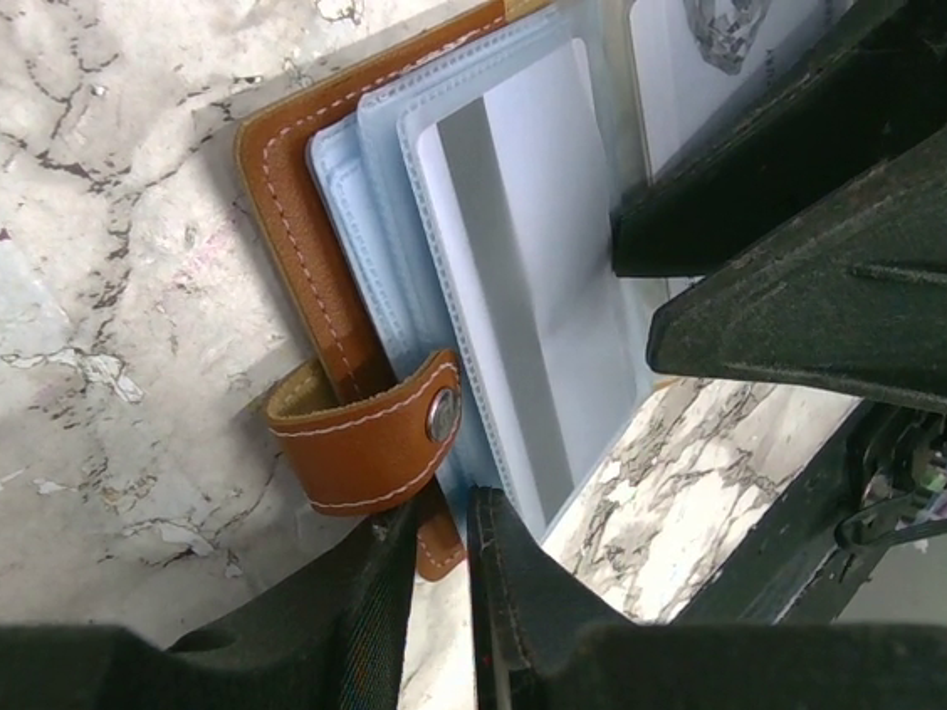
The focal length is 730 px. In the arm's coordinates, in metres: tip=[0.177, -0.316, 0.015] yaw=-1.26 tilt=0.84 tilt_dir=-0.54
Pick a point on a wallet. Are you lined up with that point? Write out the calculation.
Wallet: pixel (440, 172)
Spot straight below the gripper: (416, 488)
Offset right in the picture: about -0.006 m (as if seen from straight overhead; perspective puts the point's pixel right of the landing spot)
Offset up in the picture: about 0.065 m
Picture right, in the arm's axes = (cos(yaw), sin(yaw)) = (cos(-1.26), sin(-1.26)) = (0.306, -0.952)
Picture up, in the arm's axes = (-sin(yaw), cos(yaw)) = (0.952, 0.306)
Move = offset right * picture right + offset up * picture up = -0.006 * (0.306, -0.952) + 0.065 * (0.952, 0.306) = (0.060, 0.026) m
New position = tip + move = (0.177, -0.316) + (0.060, 0.026) = (0.237, -0.290) m
Distance to move = sqrt(0.060^2 + 0.026^2) = 0.065 m
Lined up (within 0.02 m)? 0.065 >= 0.02, so no
